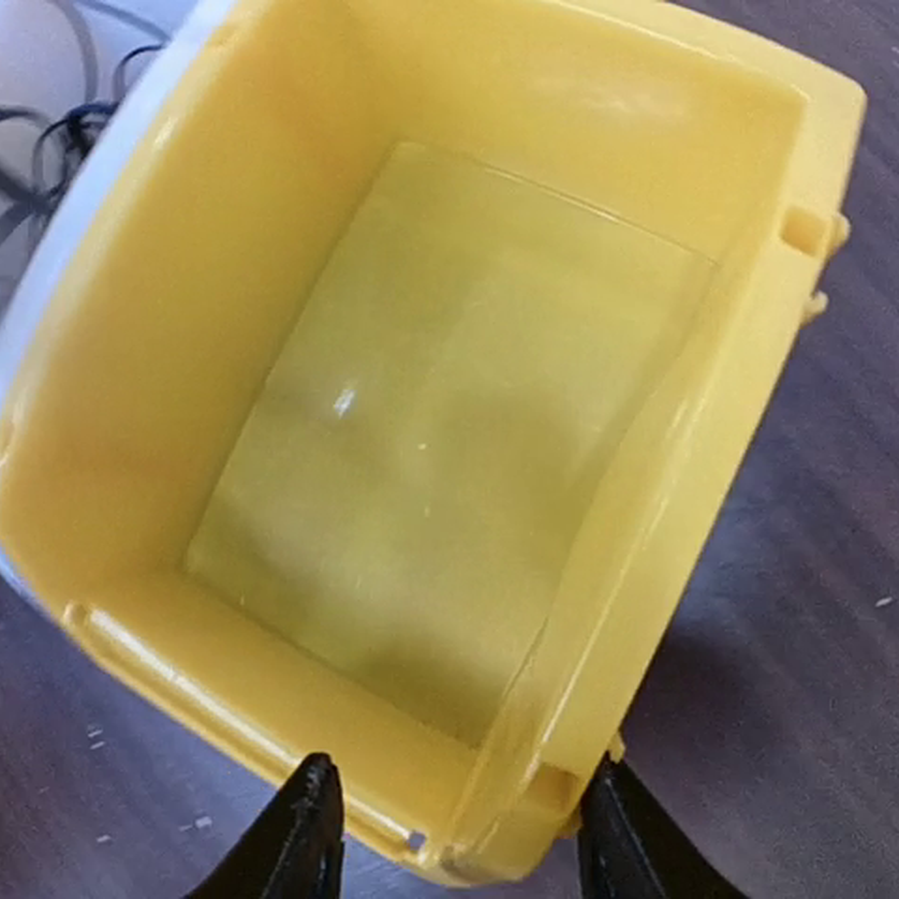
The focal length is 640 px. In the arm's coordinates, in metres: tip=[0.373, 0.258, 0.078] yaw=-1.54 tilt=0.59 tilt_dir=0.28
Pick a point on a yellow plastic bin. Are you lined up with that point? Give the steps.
Yellow plastic bin: pixel (405, 356)
Going straight down, the gripper lands at: (499, 695)
Error right in the image: about -0.022 m
Error up in the image: about 0.090 m
Image right, in the arm's axes = (cos(yaw), sin(yaw)) = (cos(-1.54), sin(-1.54)) = (0.031, -1.000)
Image up, in the arm's axes = (-sin(yaw), cos(yaw)) = (1.000, 0.031)
Move = error right * image right + error up * image up = -0.022 * (0.031, -1.000) + 0.090 * (1.000, 0.031) = (0.089, 0.025) m
Goal = tip + move = (0.373, 0.258) + (0.089, 0.025) = (0.462, 0.283) m
Distance to move = sqrt(0.089^2 + 0.025^2) = 0.092 m
Lined up (within 0.02 m)? 0.092 >= 0.02, so no
